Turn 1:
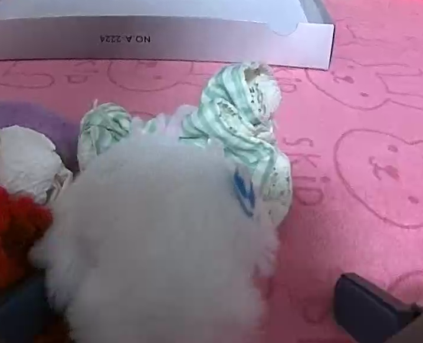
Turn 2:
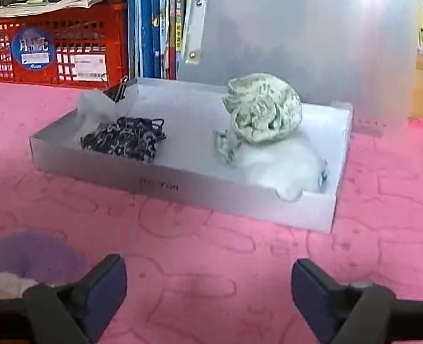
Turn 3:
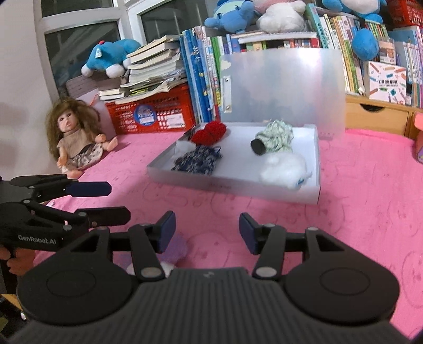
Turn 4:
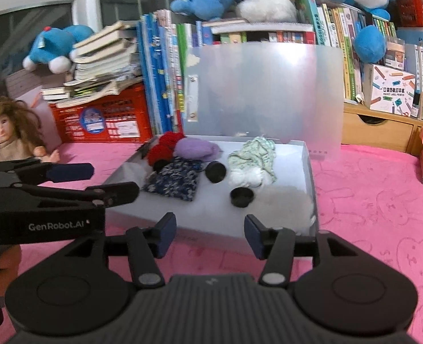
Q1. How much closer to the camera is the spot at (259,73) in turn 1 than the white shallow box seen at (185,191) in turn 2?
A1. 17.9 centimetres

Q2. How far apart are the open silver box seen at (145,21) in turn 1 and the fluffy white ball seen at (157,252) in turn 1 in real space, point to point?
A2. 22.8 centimetres

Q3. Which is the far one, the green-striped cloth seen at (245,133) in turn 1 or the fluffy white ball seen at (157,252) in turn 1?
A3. The green-striped cloth

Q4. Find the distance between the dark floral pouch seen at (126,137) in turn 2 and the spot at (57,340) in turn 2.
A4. 35.1 centimetres

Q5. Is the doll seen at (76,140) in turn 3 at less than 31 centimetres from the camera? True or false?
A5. False

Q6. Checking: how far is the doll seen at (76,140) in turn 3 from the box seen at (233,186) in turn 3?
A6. 51.0 centimetres

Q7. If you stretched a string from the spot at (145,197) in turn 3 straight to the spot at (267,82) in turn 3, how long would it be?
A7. 38.3 centimetres

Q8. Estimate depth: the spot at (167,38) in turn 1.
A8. 30.3 centimetres

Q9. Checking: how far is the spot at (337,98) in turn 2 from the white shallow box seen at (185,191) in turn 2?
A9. 27.2 centimetres

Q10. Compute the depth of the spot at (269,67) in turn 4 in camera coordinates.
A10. 35.8 centimetres

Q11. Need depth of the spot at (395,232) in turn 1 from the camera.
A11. 18.6 centimetres

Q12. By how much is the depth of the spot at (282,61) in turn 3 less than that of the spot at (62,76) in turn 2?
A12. 26.3 centimetres

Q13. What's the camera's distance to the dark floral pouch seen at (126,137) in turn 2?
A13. 40.8 centimetres

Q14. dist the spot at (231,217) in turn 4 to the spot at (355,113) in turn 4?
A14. 33.1 centimetres

